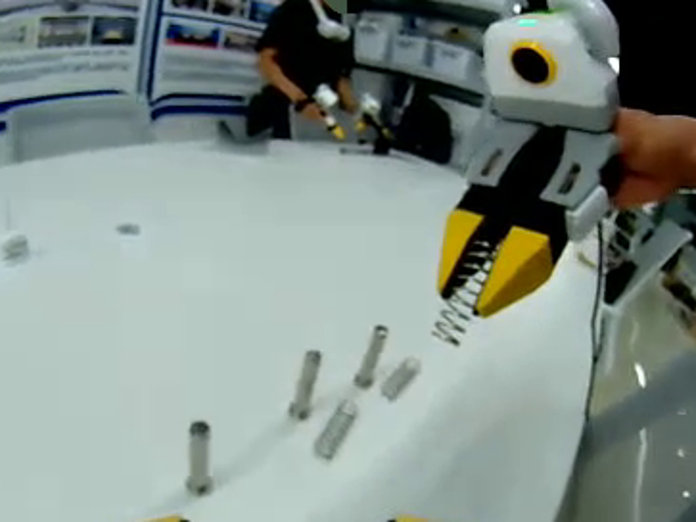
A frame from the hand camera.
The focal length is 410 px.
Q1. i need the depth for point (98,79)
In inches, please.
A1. ~68 in

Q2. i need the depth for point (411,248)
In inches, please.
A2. ~27 in

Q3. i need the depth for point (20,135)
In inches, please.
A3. ~30 in

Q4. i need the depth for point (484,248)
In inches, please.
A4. ~8 in

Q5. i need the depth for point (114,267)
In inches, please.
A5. ~16 in

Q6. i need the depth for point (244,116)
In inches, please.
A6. ~105 in

